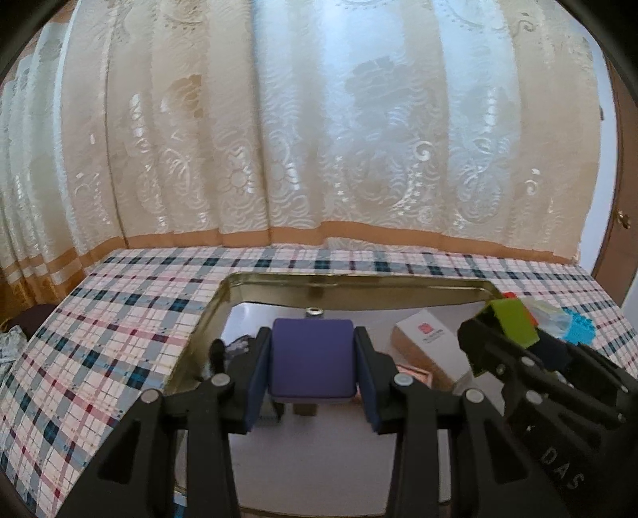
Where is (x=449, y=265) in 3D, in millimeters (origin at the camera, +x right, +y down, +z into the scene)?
(221, -12, 347)

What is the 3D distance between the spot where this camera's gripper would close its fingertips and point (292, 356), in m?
0.029

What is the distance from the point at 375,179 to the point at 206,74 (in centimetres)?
29.3

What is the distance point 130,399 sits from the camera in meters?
0.150

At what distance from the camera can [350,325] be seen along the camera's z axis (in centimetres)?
11.2

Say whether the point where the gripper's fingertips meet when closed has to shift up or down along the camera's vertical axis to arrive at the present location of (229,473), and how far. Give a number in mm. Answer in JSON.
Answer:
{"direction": "down", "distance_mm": 16}

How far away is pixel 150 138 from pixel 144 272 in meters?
0.221

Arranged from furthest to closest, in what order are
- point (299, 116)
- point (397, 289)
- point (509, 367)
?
point (299, 116), point (397, 289), point (509, 367)

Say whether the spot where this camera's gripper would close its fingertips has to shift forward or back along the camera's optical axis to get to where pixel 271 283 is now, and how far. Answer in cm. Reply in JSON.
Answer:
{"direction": "forward", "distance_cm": 10.8}

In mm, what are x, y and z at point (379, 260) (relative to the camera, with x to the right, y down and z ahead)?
(101, -18, 354)

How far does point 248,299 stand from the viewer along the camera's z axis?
0.813 feet

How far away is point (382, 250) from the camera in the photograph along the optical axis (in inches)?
14.85

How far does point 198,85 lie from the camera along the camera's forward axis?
247mm

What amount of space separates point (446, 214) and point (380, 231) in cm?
11.8

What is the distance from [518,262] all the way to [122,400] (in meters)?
0.636

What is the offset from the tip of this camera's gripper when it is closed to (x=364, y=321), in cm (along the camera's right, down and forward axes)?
(5.3, 1.5, 10.7)

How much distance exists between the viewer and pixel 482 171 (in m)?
0.290

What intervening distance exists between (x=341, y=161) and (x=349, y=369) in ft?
1.028

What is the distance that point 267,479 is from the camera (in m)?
0.110

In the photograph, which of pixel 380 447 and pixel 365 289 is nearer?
pixel 380 447

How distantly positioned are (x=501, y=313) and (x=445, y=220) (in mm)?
310

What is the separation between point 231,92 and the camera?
24.8cm

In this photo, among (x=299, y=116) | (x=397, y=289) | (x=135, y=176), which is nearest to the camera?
(x=397, y=289)

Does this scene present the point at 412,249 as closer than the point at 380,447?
No

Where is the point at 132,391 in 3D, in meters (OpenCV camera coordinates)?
(-0.163, 0.108, 0.158)

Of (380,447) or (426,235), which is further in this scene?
(426,235)

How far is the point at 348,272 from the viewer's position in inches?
12.89
